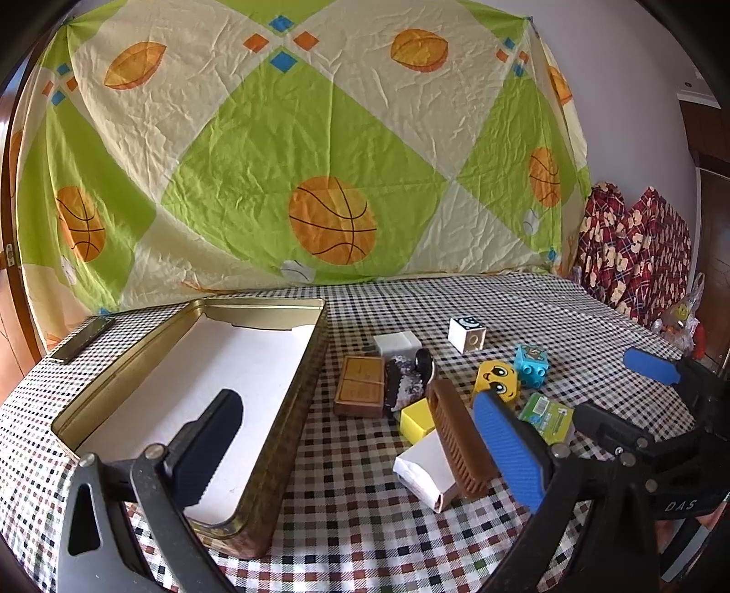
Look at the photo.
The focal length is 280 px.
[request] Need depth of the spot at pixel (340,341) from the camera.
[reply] Roughly 13.7 inches.
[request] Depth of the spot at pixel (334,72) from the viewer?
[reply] Estimated at 13.9 inches.
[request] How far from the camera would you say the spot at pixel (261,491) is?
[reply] 4.8 inches.
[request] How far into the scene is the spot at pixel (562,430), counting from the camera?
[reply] It's about 6.2 inches away.
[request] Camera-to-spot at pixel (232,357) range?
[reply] Roughly 11.6 inches from the viewpoint.
